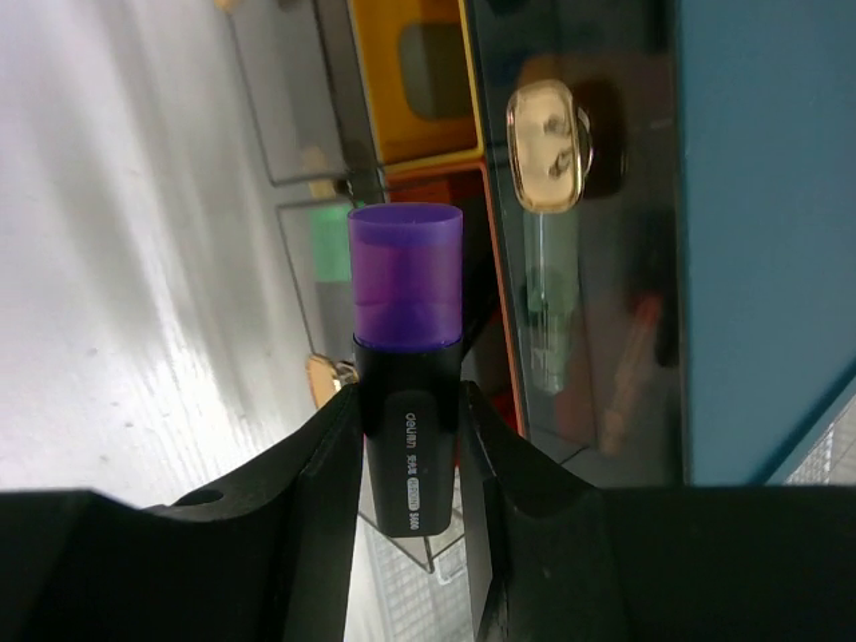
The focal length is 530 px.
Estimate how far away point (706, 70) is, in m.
0.150
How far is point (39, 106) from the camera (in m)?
0.238
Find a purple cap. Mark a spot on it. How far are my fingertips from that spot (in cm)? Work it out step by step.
Where the fingertips would meet: pixel (412, 393), depth: about 14.9 cm
Purple cap: pixel (405, 244), depth: about 11.1 cm
Forward = object depth - fingertip depth = 11.1 - 14.9 = -3.8 cm
Right of the fingertips: about 0.0 cm
Down from the fingertips: about -3.6 cm
Total distance = sqrt(forward^2 + right^2 + down^2) = sqrt((-3.8)^2 + 0.0^2 + (-3.6)^2) = 5.2 cm
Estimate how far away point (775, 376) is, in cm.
22.0
